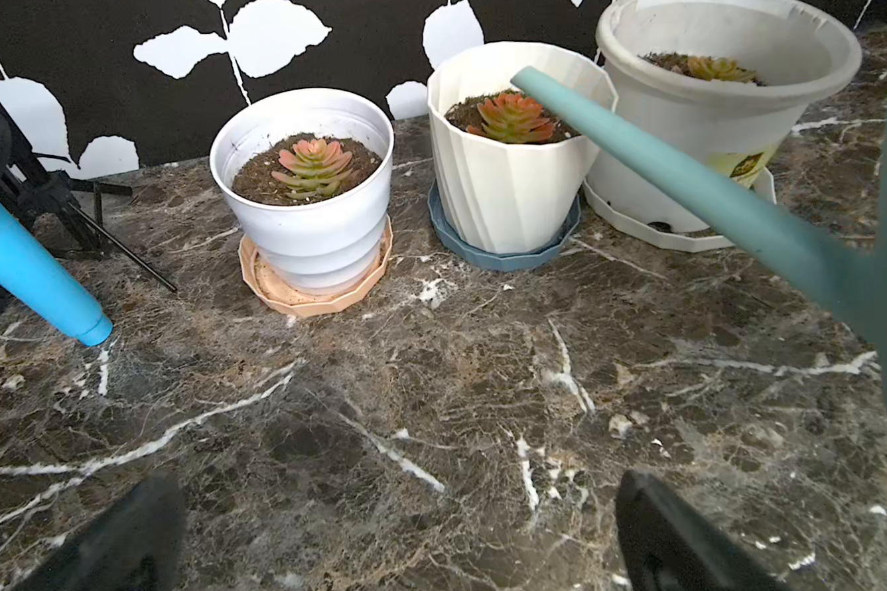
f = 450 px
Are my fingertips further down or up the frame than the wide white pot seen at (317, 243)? down
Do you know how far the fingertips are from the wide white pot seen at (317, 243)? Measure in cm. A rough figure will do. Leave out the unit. 22
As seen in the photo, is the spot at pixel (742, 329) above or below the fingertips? above
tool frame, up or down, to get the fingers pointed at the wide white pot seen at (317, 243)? down
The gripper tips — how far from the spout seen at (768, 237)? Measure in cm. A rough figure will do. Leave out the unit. 18
